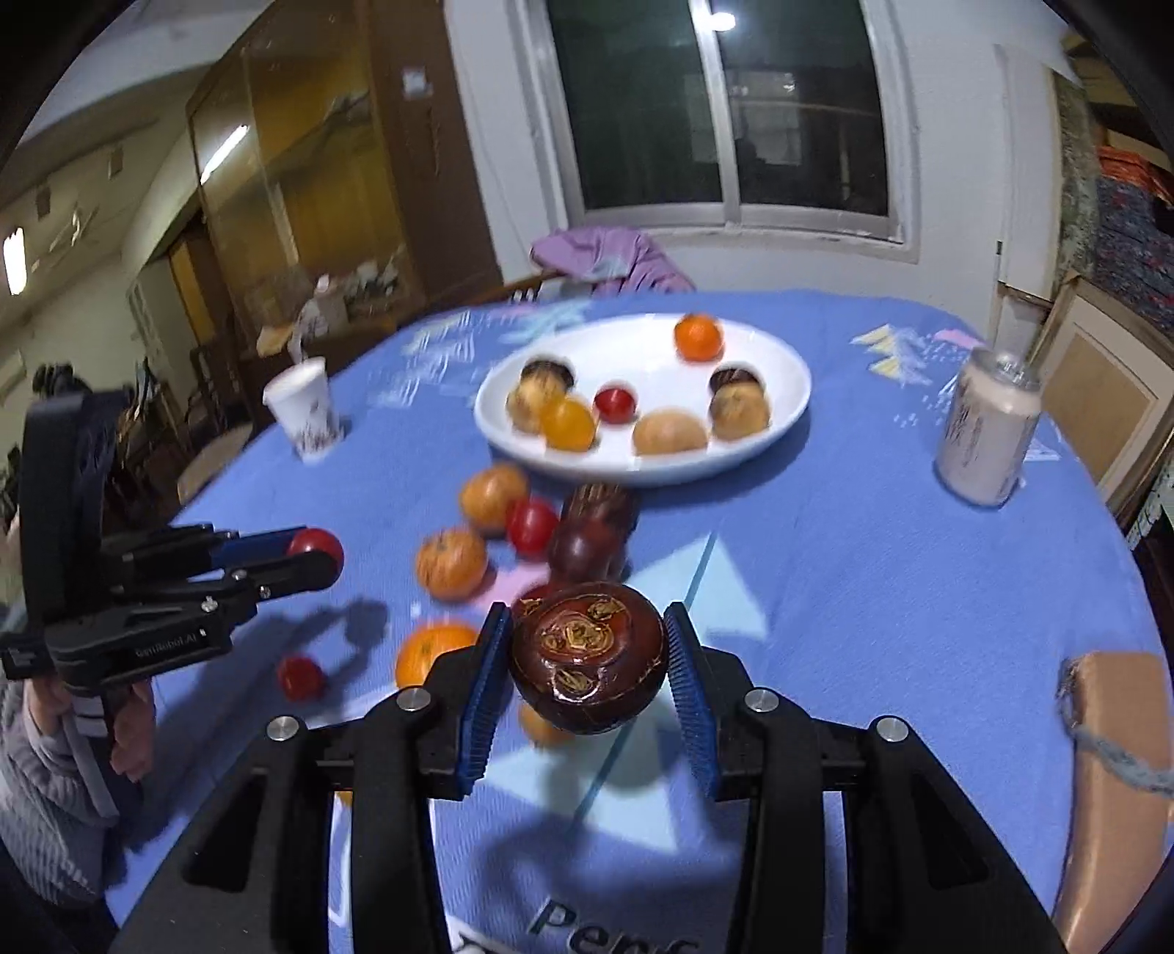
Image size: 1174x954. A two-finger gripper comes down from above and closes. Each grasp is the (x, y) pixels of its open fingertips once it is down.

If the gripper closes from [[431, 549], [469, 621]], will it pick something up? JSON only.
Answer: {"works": true}

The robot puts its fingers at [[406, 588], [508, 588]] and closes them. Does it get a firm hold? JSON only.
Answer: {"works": true}

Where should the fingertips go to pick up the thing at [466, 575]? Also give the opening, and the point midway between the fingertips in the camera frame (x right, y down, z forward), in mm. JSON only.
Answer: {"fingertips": [[423, 611], [499, 551]], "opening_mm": 55, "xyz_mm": [-70, 44, 238]}

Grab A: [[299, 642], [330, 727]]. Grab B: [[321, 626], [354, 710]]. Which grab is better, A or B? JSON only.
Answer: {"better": "A", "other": "slips"}

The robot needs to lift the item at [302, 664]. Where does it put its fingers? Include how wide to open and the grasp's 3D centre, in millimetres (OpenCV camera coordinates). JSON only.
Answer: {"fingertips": [[274, 712], [345, 659]], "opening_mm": 57, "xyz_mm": [-153, 101, 195]}

